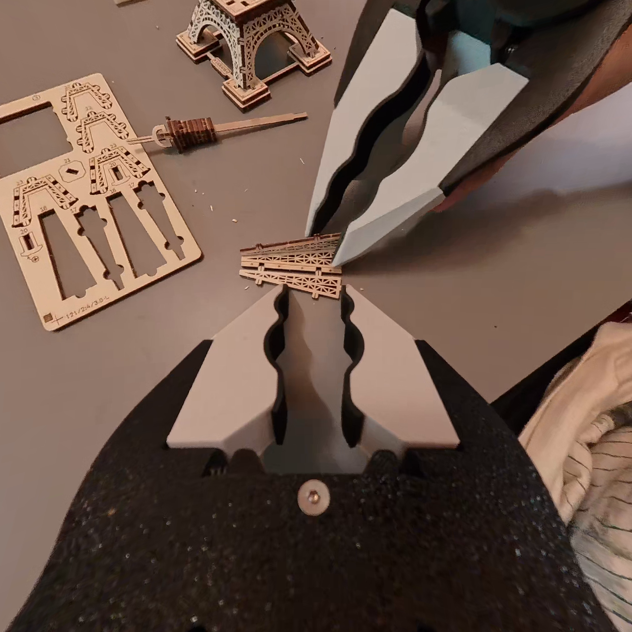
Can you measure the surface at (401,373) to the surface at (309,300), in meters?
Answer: 0.083 m
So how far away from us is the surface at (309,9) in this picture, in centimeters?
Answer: 21.7 cm
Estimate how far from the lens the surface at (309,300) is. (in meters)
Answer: 0.155 m
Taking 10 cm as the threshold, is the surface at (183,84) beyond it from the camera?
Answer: Yes
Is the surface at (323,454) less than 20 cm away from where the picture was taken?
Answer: Yes
